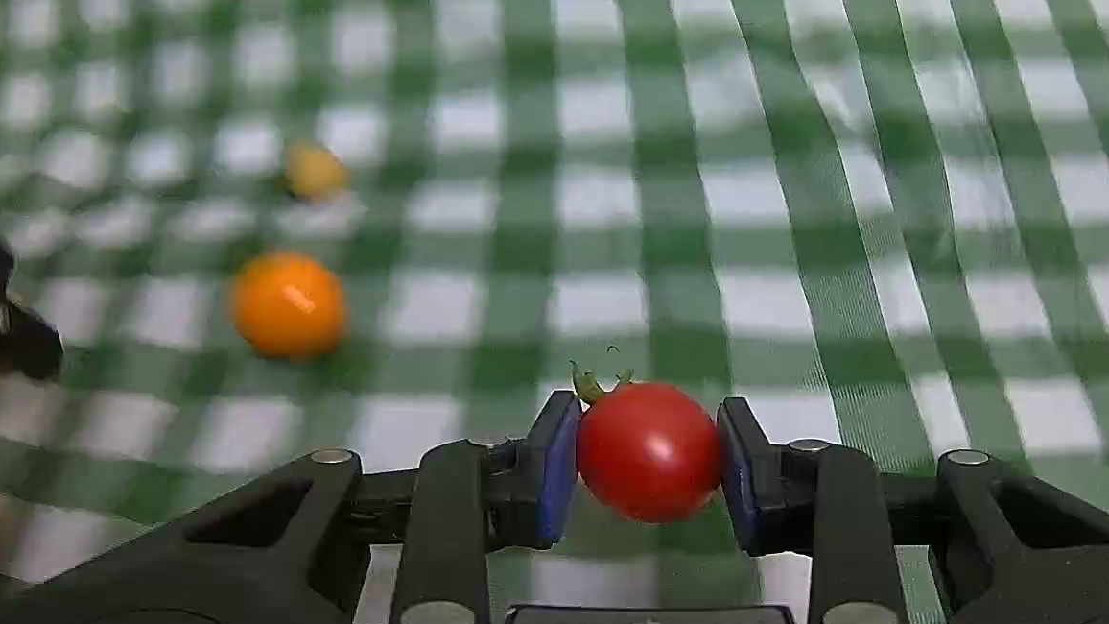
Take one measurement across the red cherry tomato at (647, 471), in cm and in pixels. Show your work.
Physical size: about 2.4 cm
Endpoints: (643, 521), (656, 382)
Apparent size = sqrt((656 - 643)^2 + (521 - 382)^2) = 140 px
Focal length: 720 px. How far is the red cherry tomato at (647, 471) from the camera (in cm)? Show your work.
Depth = focal length * physical size / apparent size = 720 * 2.4 / 140 = 12.3 cm
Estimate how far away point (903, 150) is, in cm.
27.3
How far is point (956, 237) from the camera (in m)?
0.241
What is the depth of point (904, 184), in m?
0.260
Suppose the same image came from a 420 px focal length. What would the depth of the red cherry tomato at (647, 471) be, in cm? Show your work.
Depth = focal length * physical size / apparent size = 420 * 2.4 / 140 = 7.2 cm
